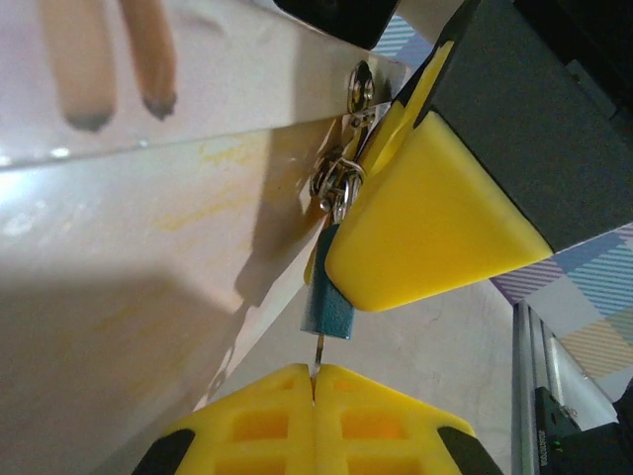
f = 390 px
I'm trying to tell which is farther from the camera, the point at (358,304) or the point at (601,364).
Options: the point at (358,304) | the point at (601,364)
the point at (601,364)
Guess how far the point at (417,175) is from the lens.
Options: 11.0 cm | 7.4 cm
7.4 cm
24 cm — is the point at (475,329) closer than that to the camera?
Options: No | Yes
No
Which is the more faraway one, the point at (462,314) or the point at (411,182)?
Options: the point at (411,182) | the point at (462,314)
the point at (462,314)
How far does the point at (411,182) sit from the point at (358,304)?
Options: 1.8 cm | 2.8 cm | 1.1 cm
2.8 cm
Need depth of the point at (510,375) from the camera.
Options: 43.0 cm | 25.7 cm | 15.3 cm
43.0 cm
